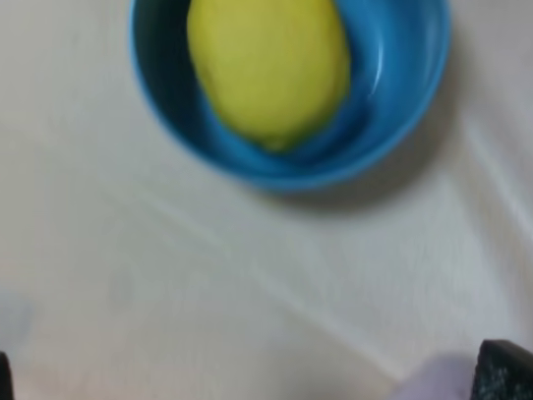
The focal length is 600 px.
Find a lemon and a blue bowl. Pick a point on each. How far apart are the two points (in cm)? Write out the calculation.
Lemon: pixel (270, 59), depth ≈ 20.7 cm
Blue bowl: pixel (399, 38), depth ≈ 24.6 cm
Gap across the image ≈ 5.9 cm
Depth gap = 24.6 - 20.7 = 3.9 cm
Straight-line distance = √(gap across the image² + depth gap²) = √(5.9² + 3.9²) = 7.1 cm
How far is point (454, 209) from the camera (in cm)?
26.8
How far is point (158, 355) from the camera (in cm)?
28.7
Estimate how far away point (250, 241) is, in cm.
27.7
